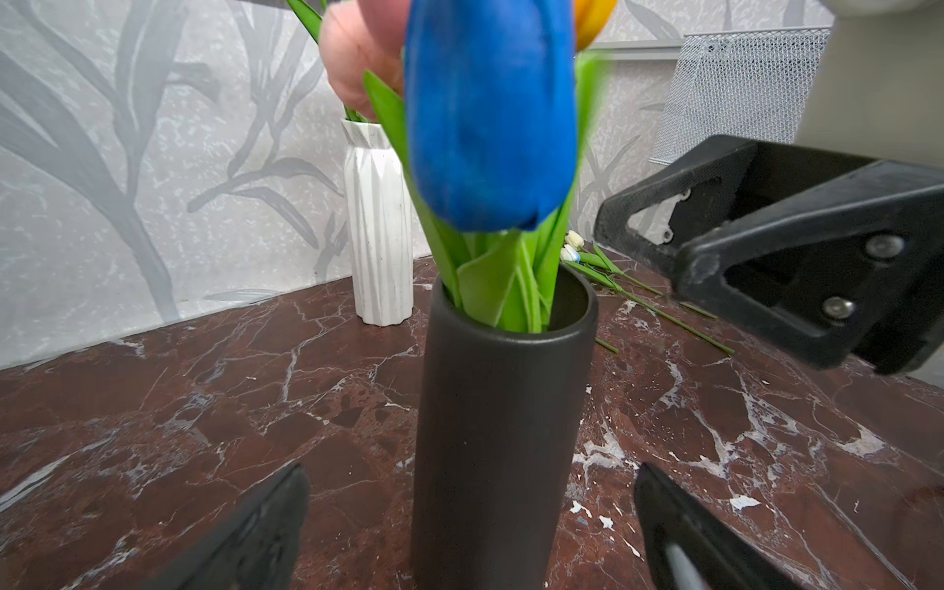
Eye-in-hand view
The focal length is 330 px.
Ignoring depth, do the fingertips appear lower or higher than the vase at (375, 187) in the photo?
lower
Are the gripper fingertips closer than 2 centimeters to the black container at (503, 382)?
no
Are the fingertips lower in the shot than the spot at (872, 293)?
yes
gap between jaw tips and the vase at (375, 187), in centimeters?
roughly 34.4 centimeters
